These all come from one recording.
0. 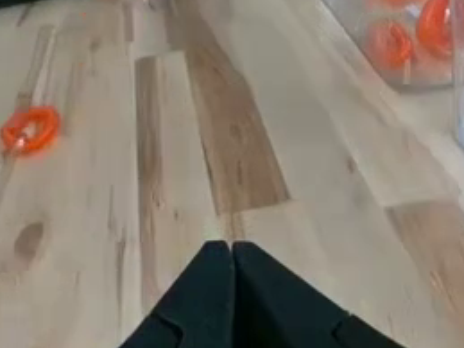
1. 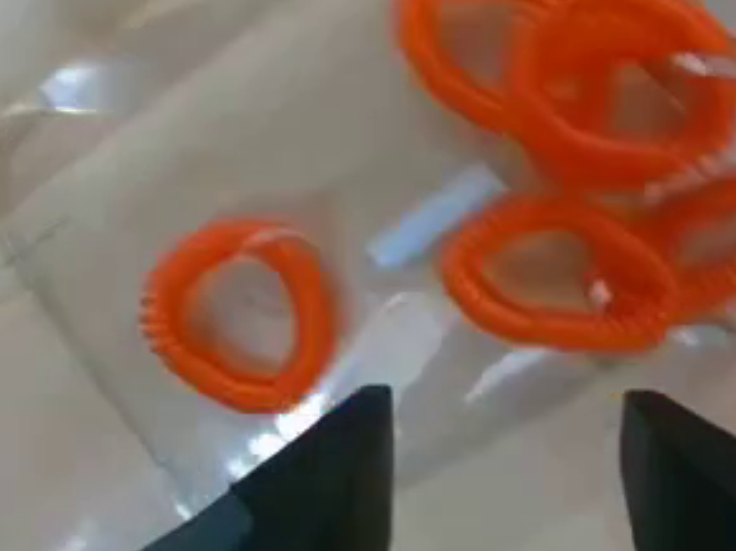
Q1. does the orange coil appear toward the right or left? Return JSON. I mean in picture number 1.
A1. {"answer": "left"}

